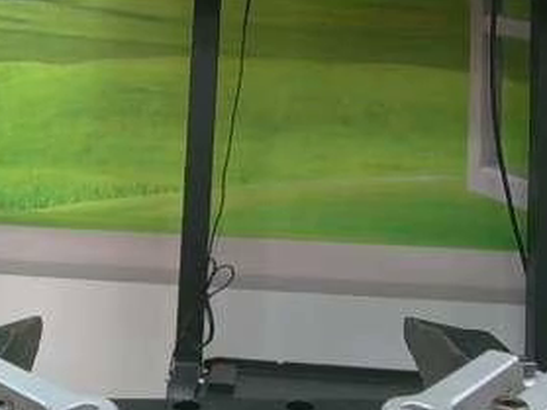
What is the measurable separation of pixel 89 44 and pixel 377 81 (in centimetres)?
49.7

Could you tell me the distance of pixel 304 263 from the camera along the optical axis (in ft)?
4.24

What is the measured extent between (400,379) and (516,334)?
22.5 cm

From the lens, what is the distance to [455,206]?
4.236 feet

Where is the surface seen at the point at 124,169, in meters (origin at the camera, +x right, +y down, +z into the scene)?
(-0.256, -0.060, 1.296)

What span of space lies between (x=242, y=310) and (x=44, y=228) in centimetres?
36.7

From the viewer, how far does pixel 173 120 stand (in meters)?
1.30

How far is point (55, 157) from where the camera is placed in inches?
51.07

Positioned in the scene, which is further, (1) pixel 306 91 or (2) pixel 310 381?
(1) pixel 306 91

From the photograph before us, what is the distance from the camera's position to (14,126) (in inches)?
51.12

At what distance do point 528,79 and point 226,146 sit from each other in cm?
50.5

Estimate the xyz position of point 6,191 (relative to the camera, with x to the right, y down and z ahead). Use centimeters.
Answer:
(-46.5, -2.3, 129.7)

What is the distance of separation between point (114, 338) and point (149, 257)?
0.489ft

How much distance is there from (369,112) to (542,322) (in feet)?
1.36

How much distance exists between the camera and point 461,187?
1291 mm

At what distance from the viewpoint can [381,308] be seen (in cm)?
129.1

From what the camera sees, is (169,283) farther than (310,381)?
Yes

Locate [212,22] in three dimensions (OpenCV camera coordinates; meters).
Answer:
(-0.093, -0.278, 1.153)

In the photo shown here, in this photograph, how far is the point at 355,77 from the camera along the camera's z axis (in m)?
1.29

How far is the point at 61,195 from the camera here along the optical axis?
129.7cm
